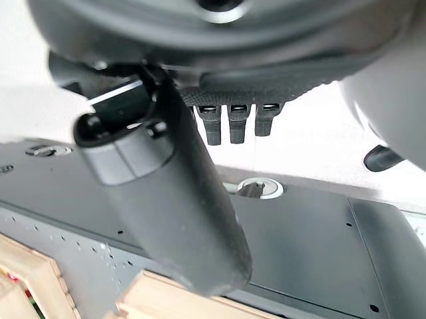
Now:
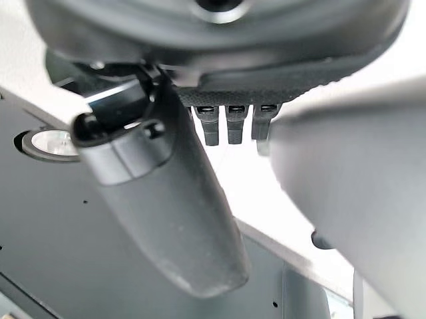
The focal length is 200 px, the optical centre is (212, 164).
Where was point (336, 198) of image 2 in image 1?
hidden
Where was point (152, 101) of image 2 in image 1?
on the gripper
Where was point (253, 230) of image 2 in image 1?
[308, 180]
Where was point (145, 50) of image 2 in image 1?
on the gripper
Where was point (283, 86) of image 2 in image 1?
on the gripper
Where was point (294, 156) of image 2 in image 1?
hidden
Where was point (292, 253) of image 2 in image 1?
[354, 188]
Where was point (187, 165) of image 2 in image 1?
on the gripper
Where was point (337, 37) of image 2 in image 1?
on the gripper
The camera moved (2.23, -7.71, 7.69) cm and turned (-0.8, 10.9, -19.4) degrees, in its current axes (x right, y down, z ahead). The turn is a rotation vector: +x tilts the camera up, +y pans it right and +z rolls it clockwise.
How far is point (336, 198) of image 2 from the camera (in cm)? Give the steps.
Same point in image 1: hidden, so can't triangulate
Depth by eye ≈ 12.3 cm
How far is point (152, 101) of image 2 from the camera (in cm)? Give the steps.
Same point in image 1: it moves with the camera, so can't triangulate
Depth by eye ≈ 5.7 cm
